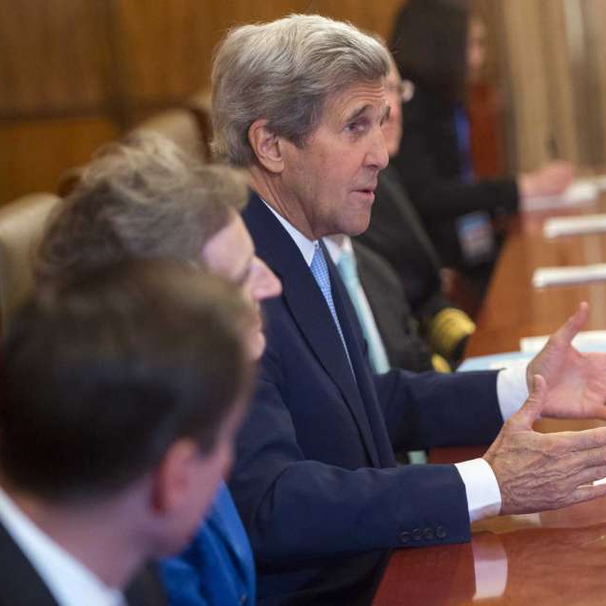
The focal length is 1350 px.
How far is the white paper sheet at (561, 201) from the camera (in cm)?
588.3
